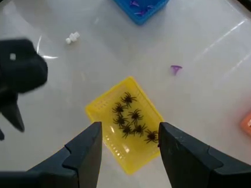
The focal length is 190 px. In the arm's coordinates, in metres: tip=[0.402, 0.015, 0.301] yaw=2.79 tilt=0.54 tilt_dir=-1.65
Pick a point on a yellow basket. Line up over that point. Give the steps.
Yellow basket: at (127, 122)
Going straight down, the gripper lands at: (145, 132)
Error right in the image ~ -0.038 m
Error up in the image ~ 0.021 m
Image right, in the arm's axes = (cos(yaw), sin(yaw)) = (cos(2.79), sin(2.79)) = (-0.939, 0.344)
Image up, in the arm's axes = (-sin(yaw), cos(yaw)) = (-0.344, -0.939)
Move = error right * image right + error up * image up = -0.038 * (-0.939, 0.344) + 0.021 * (-0.344, -0.939) = (0.028, -0.033) m
Target = tip + move = (0.402, 0.015) + (0.028, -0.033) = (0.430, -0.018) m
Distance to move = sqrt(0.028**2 + (-0.033)**2) = 0.043 m
Lined up already (within 0.02 m)? 0.043 >= 0.02, so no
